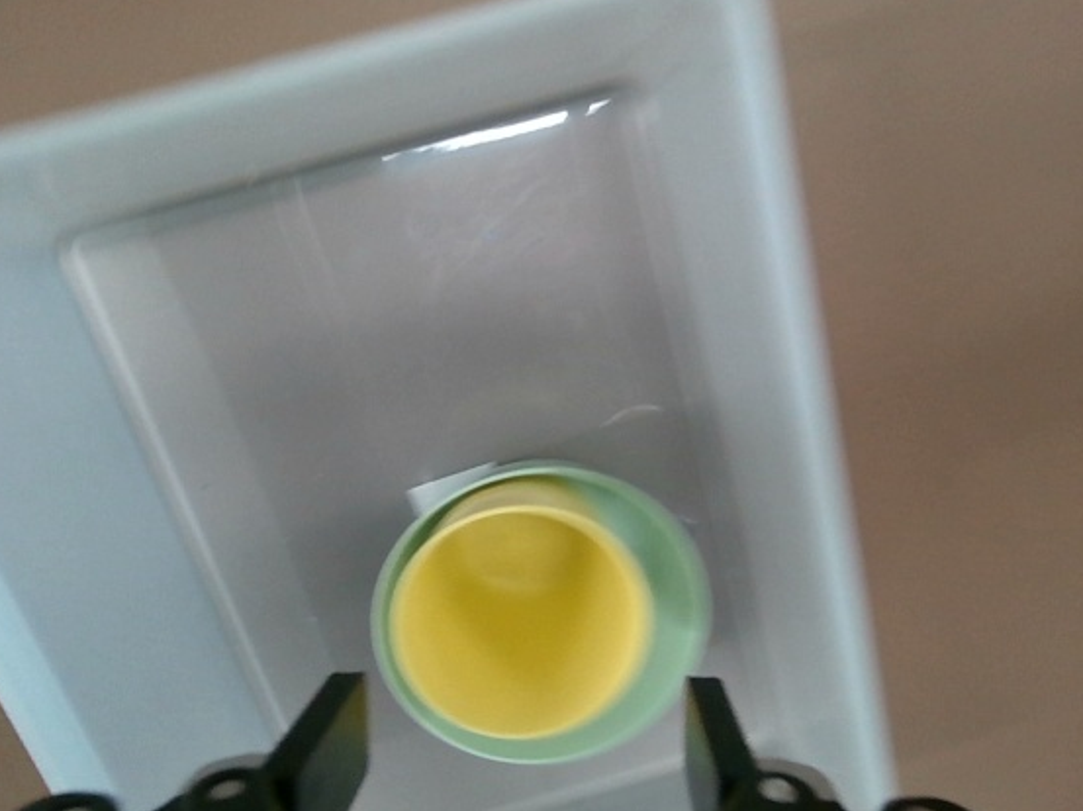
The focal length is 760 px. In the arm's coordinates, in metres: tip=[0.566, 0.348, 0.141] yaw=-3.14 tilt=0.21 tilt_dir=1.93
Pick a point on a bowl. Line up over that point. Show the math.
Bowl: pixel (680, 578)
Going straight down, the gripper lands at: (520, 505)
Offset right in the image ≈ 0.057 m
Offset up in the image ≈ -0.031 m
Image right, in the arm's axes = (cos(yaw), sin(yaw)) = (cos(-3.14), sin(-3.14)) = (-1.000, -0.002)
Image up, in the arm's axes = (-sin(yaw), cos(yaw)) = (0.002, -1.000)
Move = offset right × image right + offset up × image up = 0.057 × (-1.000, -0.002) + (-0.031) × (0.002, -1.000) = (-0.057, 0.031) m
Target = tip + move = (0.566, 0.348) + (-0.057, 0.031) = (0.509, 0.379) m
Length of the move = √((-0.057)² + 0.031²) = 0.065 m
Lined up already (within 0.02 m)? 0.065 ≥ 0.02, so no
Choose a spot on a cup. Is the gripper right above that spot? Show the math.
Cup: pixel (519, 623)
Going straight down, the gripper lands at: (520, 505)
Offset right in the image ≈ -0.003 m
Offset up in the image ≈ -0.050 m
Image right, in the arm's axes = (cos(yaw), sin(yaw)) = (cos(-3.14), sin(-3.14)) = (-1.000, -0.002)
Image up, in the arm's axes = (-sin(yaw), cos(yaw)) = (0.002, -1.000)
Move = offset right × image right + offset up × image up = -0.003 × (-1.000, -0.002) + (-0.050) × (0.002, -1.000) = (0.003, 0.050) m
Target = tip + move = (0.566, 0.348) + (0.003, 0.050) = (0.569, 0.398) m
Length of the move = √(0.003² + 0.050²) = 0.050 m
Lined up (within 0.02 m)? 0.050 ≥ 0.02, so no
